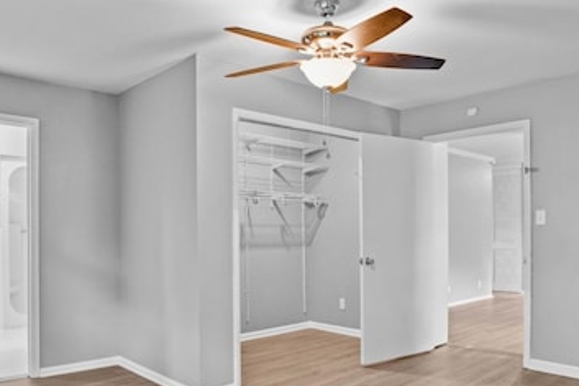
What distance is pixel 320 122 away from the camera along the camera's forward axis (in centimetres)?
465

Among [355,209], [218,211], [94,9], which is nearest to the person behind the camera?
[94,9]

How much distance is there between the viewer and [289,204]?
20.5 ft

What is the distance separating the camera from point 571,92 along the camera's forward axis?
427 centimetres

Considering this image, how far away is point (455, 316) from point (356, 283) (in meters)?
2.12

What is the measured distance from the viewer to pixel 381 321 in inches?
181

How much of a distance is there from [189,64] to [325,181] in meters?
2.81

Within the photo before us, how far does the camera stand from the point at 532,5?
2983 mm

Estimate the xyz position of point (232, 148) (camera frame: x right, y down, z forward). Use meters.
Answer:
(-0.44, -0.33, 3.90)

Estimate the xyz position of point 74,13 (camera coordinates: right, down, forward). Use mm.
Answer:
(-1277, -1054, 3093)

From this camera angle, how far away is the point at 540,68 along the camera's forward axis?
4135 millimetres

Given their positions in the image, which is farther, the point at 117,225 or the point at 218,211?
the point at 117,225

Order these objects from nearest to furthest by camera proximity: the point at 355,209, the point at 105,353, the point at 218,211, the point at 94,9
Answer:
the point at 94,9
the point at 218,211
the point at 105,353
the point at 355,209

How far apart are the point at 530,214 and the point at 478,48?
163cm

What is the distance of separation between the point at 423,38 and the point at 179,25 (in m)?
1.62

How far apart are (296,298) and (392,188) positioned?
2.08 metres

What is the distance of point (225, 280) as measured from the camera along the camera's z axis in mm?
3814

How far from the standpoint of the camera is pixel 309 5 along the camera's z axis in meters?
2.98

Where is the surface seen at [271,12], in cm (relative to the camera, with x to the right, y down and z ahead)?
(-11, -107, 310)

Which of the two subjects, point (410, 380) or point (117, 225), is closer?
point (410, 380)

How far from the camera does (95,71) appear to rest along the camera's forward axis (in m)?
4.19

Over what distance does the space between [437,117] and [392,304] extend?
201 cm

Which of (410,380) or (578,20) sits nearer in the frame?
(578,20)
